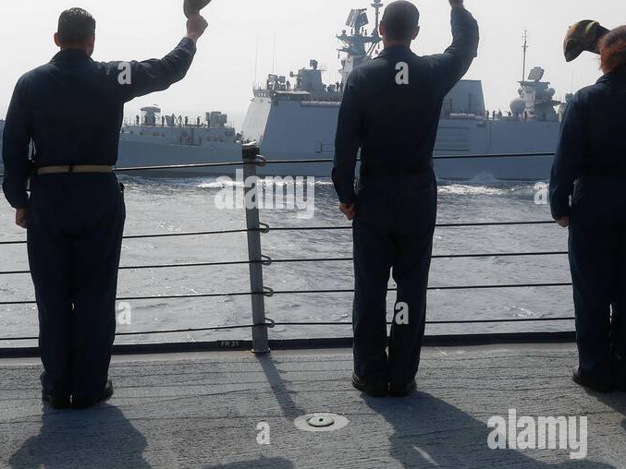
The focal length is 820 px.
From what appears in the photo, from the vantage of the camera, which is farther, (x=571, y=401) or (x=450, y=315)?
(x=450, y=315)

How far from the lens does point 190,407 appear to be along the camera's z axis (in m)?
3.40

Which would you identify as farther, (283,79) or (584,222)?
(283,79)

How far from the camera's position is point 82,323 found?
330 cm

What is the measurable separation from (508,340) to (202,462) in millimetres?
2105

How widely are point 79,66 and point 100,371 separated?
1.24m

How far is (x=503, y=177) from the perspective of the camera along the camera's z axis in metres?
51.2

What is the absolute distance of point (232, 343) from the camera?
4.39 meters

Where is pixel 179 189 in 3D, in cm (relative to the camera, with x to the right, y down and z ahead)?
(-755, -254, 4617)

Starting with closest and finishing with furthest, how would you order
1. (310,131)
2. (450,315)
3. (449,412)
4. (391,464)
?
(391,464) < (449,412) < (450,315) < (310,131)

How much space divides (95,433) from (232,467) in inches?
25.8

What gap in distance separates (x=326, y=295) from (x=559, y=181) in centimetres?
1757

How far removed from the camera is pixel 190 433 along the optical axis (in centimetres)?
310

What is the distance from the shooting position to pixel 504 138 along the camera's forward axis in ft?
161

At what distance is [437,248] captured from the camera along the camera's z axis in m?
26.1

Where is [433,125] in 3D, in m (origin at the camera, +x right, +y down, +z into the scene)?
(0.49, -0.45, 3.42)

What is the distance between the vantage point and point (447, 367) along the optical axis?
3.94 metres

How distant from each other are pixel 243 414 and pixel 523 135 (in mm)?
48442

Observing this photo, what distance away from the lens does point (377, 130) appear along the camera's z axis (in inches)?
132

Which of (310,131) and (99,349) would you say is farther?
(310,131)

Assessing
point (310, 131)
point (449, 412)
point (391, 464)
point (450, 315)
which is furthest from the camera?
point (310, 131)

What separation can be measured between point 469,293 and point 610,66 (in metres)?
19.4

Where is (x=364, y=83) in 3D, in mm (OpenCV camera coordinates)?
(207, -610, 3336)
